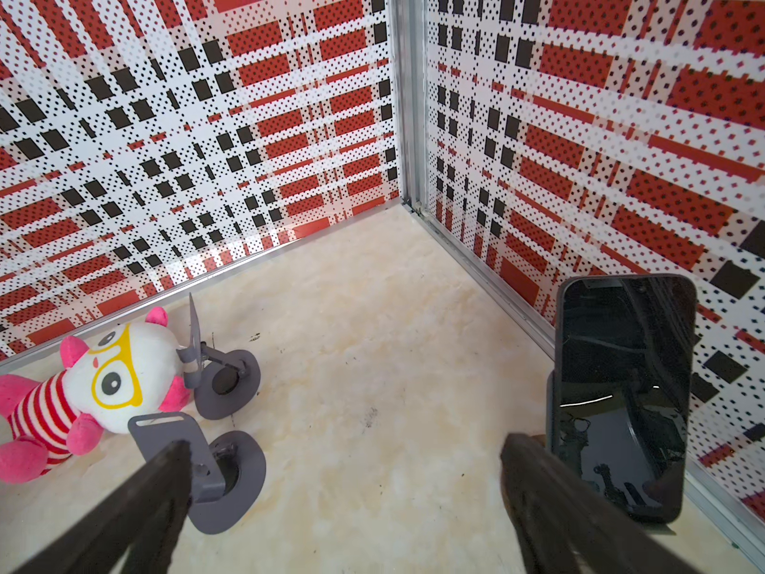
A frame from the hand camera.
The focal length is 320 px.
Compute the lateral displacement of the phone at (627, 319) from the center of the fingertips. Use a full sentence.
Answer: The left/right gap between the gripper fingers and the phone at (627, 319) measures 16.5 cm right.
If the end effector travels 40 cm straight along where it's pointed, does it stop short of the plush toy at (120, 379)?
Answer: No
How far left or right should I steer the arm to line up with the plush toy at (120, 379)? Use a full sentence.
Answer: Seen from the wrist camera, the plush toy at (120, 379) is offset from the fingertips by 23.8 cm left.
If the gripper moves 7 cm in the direction it points, is it still short of the phone at (627, 319), or not?
Answer: Yes
